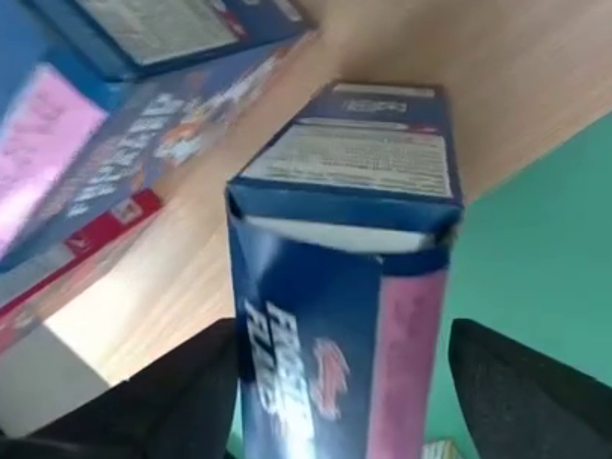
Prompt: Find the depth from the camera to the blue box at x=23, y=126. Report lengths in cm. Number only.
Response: 8.4

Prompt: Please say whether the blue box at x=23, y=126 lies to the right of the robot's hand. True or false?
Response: false

